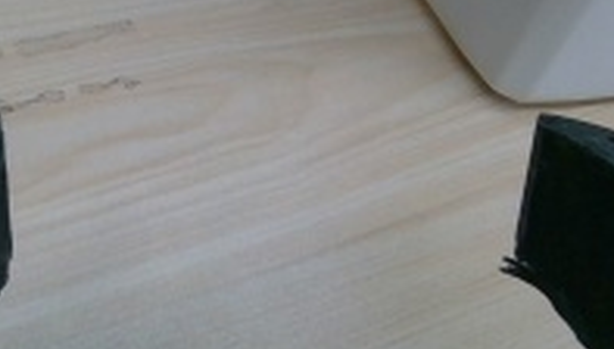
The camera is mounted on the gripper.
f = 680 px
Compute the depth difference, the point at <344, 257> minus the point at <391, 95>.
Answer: -4.0 centimetres
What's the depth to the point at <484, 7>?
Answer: 22.0 centimetres
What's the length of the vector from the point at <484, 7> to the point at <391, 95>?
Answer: 4.0 centimetres
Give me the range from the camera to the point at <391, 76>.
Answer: 23.0 centimetres
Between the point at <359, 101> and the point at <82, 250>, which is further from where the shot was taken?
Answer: the point at <359, 101>
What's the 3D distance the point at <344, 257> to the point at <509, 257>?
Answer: 4.5 centimetres
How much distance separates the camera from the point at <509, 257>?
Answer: 19.3 centimetres
